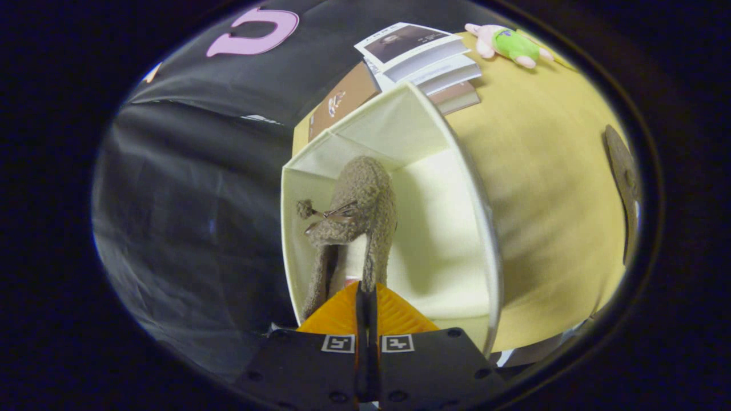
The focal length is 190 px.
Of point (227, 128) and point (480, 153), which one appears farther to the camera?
point (227, 128)

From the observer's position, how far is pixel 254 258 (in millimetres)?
559

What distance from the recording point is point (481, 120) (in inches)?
8.65

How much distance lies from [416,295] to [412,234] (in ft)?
0.35

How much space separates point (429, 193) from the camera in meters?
0.26

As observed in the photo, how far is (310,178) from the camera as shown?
264 mm

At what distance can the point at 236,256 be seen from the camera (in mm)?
509

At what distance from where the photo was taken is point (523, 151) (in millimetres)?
178

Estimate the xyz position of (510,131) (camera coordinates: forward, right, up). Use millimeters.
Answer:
(189, 202, 136)

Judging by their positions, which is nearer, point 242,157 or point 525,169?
point 525,169

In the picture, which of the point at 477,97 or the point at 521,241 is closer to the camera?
the point at 521,241

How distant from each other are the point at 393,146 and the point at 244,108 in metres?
0.83

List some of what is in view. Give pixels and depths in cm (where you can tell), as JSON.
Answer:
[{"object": "brown fuzzy slipper-style shoe", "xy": [356, 217], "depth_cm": 13.3}, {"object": "cream fabric storage box", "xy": [445, 228], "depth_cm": 23.6}, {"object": "mustard-yellow tabletop", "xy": [548, 189]}]

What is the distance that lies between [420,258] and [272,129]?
2.962 feet

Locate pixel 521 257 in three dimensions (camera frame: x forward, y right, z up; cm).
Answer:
(17.0, 18.7, -6.3)

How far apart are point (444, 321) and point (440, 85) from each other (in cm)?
40.5

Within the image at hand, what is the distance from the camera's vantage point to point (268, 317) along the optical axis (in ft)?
1.60

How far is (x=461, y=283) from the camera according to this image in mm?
212
